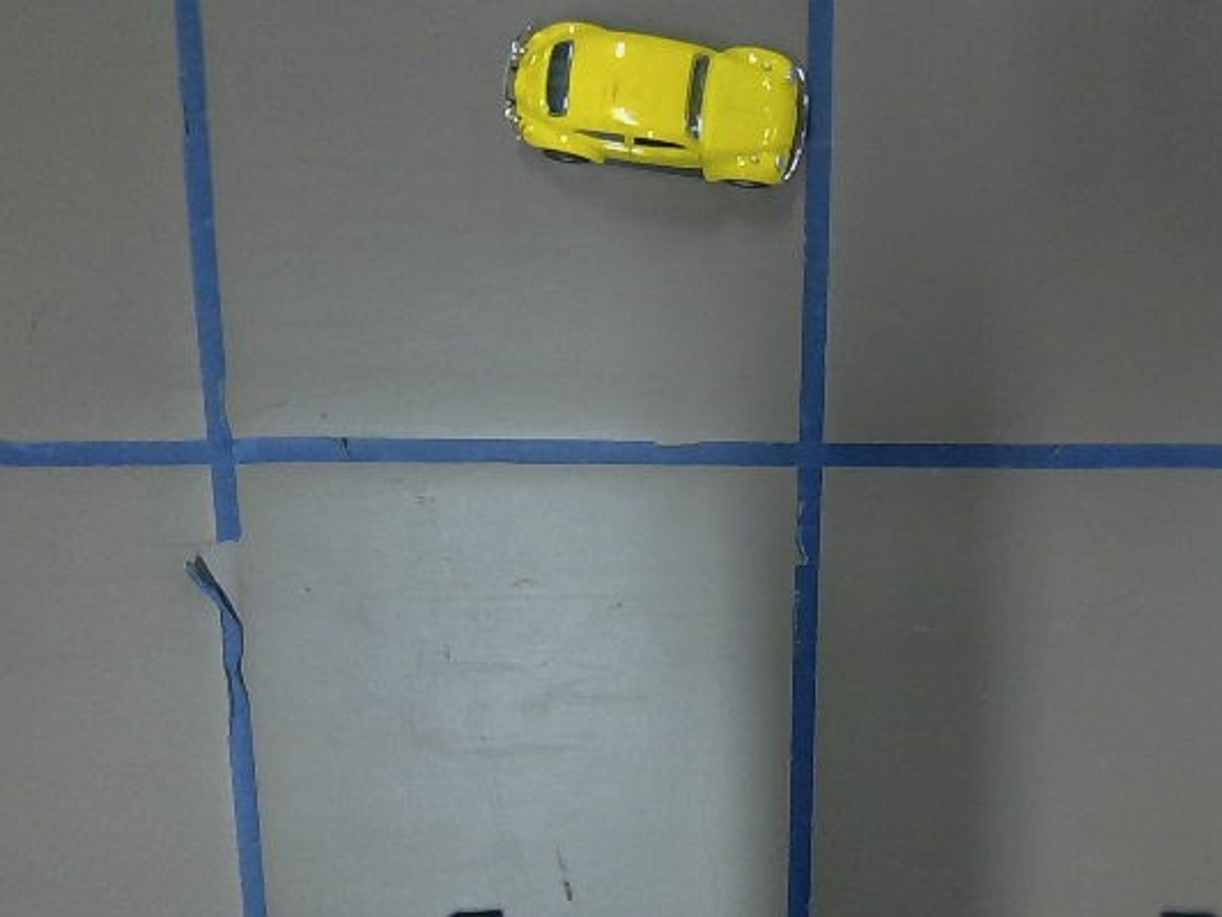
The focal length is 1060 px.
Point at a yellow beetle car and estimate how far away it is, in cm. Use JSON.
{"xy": [593, 93], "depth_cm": 38.9}
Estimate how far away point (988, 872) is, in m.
0.480
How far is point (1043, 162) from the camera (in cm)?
42.2
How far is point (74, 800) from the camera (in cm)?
46.3
